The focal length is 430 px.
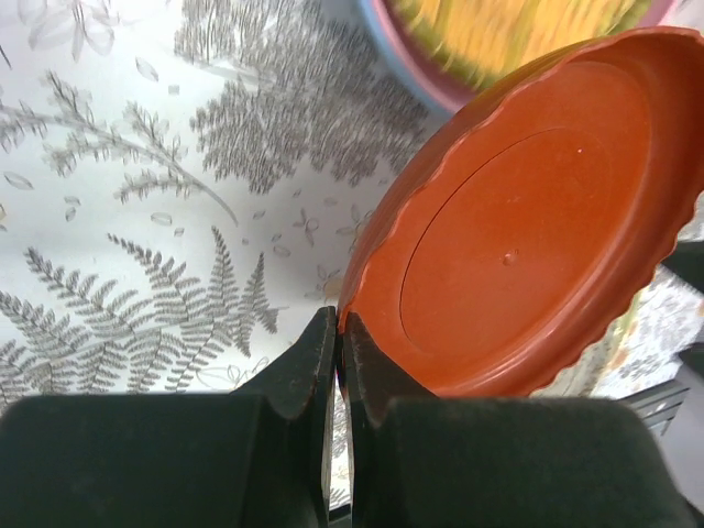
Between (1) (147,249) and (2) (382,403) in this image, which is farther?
(1) (147,249)

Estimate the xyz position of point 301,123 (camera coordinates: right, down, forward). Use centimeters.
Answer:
(-1.9, -6.7, 19.9)

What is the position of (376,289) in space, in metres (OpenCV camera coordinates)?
(0.011, 0.007, 0.146)

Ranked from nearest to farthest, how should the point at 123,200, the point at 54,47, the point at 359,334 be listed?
the point at 359,334 < the point at 54,47 < the point at 123,200

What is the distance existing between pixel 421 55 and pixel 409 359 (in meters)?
0.13

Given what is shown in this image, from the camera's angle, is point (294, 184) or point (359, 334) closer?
point (359, 334)

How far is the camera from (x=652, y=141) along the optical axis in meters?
0.17

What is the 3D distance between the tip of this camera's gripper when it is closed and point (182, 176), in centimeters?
9.4

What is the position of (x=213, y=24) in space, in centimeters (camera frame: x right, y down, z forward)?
(-5.0, -9.4, 16.6)

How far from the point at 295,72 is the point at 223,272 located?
0.10 metres

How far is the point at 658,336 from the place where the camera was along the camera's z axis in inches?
20.15

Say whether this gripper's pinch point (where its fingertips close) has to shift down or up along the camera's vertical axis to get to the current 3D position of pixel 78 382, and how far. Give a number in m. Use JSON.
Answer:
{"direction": "down", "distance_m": 0.035}

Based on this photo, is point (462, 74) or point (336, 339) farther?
point (462, 74)

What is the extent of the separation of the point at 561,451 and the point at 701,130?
190mm

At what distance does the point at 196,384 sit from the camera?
228mm

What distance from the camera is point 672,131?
0.17 meters

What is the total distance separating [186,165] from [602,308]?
209 millimetres

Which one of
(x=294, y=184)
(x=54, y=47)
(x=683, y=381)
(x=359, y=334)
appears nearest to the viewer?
(x=359, y=334)

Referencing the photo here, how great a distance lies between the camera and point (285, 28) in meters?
0.18

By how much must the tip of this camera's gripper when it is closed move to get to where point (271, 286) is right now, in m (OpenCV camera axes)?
(-0.036, -0.008, 0.077)

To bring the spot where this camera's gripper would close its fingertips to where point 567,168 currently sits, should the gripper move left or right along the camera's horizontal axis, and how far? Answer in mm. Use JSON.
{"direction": "right", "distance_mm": 86}

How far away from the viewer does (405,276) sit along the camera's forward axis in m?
0.15

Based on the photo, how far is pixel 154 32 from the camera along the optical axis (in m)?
0.16

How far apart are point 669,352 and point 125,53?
66.8 centimetres

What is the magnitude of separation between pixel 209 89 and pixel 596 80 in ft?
0.47

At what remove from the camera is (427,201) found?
138 mm

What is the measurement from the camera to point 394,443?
0.03 metres
